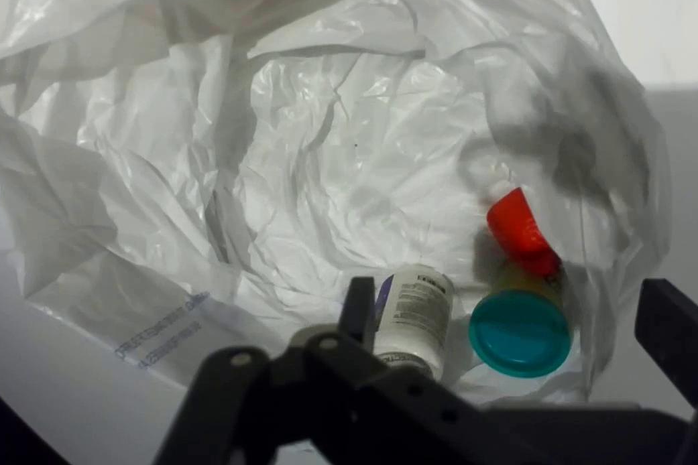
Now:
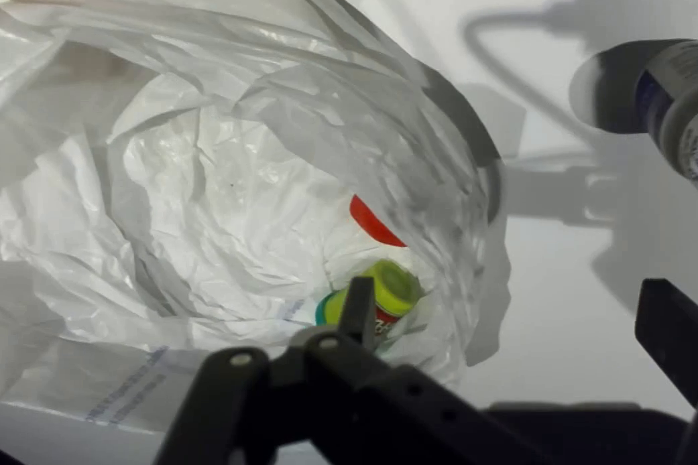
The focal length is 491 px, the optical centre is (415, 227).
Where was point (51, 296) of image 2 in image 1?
[114, 201]
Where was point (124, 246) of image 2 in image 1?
[210, 173]
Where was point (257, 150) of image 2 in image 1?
[403, 117]
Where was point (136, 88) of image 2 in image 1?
[311, 7]
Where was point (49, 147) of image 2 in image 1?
[192, 38]
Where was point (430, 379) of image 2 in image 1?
on the gripper
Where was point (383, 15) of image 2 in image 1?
[613, 18]
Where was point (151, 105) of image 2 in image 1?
[324, 31]
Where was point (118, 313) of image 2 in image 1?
[179, 242]
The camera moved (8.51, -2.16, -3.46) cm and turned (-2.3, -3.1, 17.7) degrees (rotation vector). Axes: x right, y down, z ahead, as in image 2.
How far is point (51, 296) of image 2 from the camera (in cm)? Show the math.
Match in image 1: (114, 201)
Lens distortion: small
Corrected for the turn = (114, 201) rotated by (2.3, 3.1, -17.7) degrees = (152, 269)
Parallax in x = 152 − 51 = 101 px
Pixels from centre = 152 − 415 = -263 px
Depth = (focal length × move right − pixels from centre × move ahead) / parallax = (491 × 8.51 − (-263) × (-3.46)) / 101 = (4178.41 − 909.98) / 101 = 3268.43 / 101 = 32.4 cm
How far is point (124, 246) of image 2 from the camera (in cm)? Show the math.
Match in image 1: (210, 173)
Lens distortion: small
Corrected for the turn = (210, 173) rotated by (2.3, 3.1, -17.7) degrees = (230, 214)
Parallax in x = 230 − 124 = 106 px
Pixels from centre = 230 − 415 = -185 px
Depth = (focal length × move right − pixels from centre × move ahead) / parallax = (491 × 8.51 − (-185) × (-3.46)) / 106 = (4178.41 − 640.1) / 106 = 3538.31 / 106 = 33.4 cm
